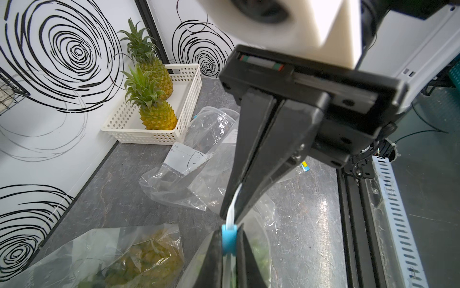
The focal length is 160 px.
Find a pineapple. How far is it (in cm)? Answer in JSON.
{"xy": [158, 118], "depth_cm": 47.3}
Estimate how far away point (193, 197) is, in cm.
39.5
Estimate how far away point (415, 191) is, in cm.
38.8
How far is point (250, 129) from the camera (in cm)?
9.7
